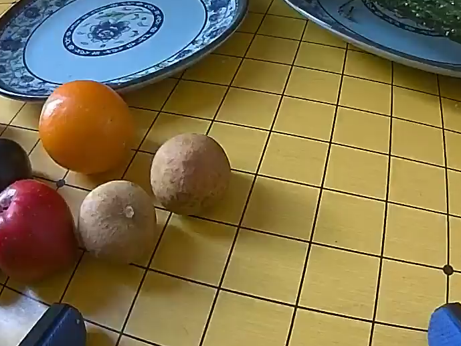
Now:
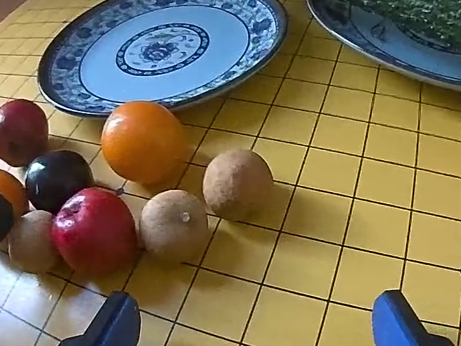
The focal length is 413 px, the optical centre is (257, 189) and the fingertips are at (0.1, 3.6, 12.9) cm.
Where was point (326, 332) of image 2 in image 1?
[295, 342]
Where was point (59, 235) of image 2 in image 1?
out of view
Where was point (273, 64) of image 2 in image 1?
[232, 43]
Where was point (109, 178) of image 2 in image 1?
[49, 168]
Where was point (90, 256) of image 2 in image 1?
[23, 259]
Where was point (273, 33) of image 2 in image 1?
[233, 11]
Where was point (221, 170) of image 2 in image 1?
[171, 158]
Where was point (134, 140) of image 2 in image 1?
[75, 125]
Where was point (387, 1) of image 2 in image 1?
out of view
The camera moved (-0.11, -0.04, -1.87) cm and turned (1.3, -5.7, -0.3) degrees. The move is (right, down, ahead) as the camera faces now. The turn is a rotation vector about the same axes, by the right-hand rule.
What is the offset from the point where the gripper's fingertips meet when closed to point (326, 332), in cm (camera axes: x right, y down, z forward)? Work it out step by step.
In image 1: (295, 342)
Lens distortion: small
With the camera's turn undone = (295, 342) rotated by (-1.3, 5.7, 0.3) degrees = (337, 355)
Disparity in y = 355 - 332 = 23 px
Pixels from centre = 355 - 189 = 166 px
Depth = (focal length * move down - pixels from centre * move ahead) / disparity = (413 * (-0.04) - 166 * (-1.87)) / 23 = (-16.52 - (-310.42)) / 23 = 293.9 / 23 = 12.8 cm
Right of the camera: about 2.3 cm
Down from the camera: about 4.7 cm
Offset = (right, down, depth) - fingertips = (2.3, 4.7, 12.8) - (0.1, 3.6, 12.9) = (2.2, 1.1, -0.1) cm
If I closed now, would that point be between the fingertips? maybe
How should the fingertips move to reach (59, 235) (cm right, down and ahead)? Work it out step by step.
In image 1: out of view, so can't triangulate
Depth: about 12.8 cm
Right of the camera: about -6.7 cm
Down from the camera: about 1.6 cm
Offset = (right, down, depth) - fingertips = (-6.7, 1.6, 12.8) - (0.1, 3.6, 12.9) = (-6.8, -2.0, -0.1) cm
If I closed now, would that point be between the fingertips? no
